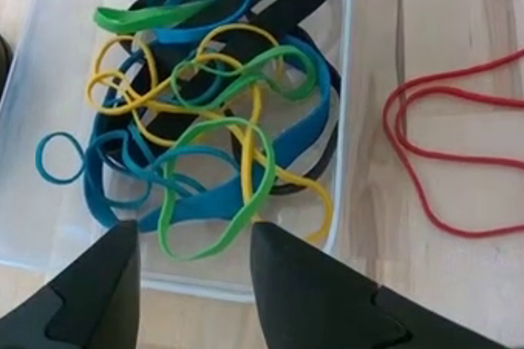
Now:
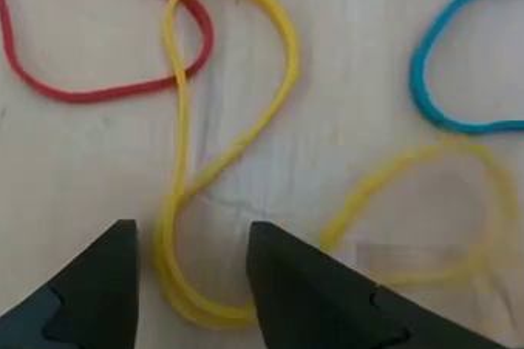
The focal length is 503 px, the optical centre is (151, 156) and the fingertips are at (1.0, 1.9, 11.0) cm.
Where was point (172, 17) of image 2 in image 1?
out of view
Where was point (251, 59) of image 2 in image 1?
out of view
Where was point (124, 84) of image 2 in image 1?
[507, 225]
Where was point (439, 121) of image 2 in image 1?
out of view
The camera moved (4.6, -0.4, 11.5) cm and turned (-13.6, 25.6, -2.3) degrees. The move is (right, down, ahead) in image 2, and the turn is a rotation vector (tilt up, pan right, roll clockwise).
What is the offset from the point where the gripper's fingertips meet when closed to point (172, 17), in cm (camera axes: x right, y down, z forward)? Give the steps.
In image 1: out of view, so can't triangulate
Estimated depth ≈ 11.7 cm
Right of the camera = (x − centre x) × depth / focal length = (172 − 151) × 11.7 / 503 = 0.5 cm
Down from the camera = (y − centre y) × depth / focal length = (17 − 156) × 11.7 / 503 = -3.2 cm
Offset = (right, down, depth) − fingertips = (0.5, -3.2, 11.7) − (1.0, 1.9, 11.0) = (-0.5, -5.1, 0.7) cm
Is that point where the fingertips would close? no
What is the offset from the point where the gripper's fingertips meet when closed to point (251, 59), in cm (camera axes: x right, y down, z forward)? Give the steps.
In image 1: out of view, so can't triangulate
Estimated depth ≈ 11.6 cm
Right of the camera = (x − centre x) × depth / focal length = (251 − 151) × 11.6 / 503 = 2.3 cm
Down from the camera = (y − centre y) × depth / focal length = (59 − 156) × 11.6 / 503 = -2.2 cm
Offset = (right, down, depth) − fingertips = (2.3, -2.2, 11.6) − (1.0, 1.9, 11.0) = (1.3, -4.1, 0.6) cm
Is that point where the fingertips would close? no
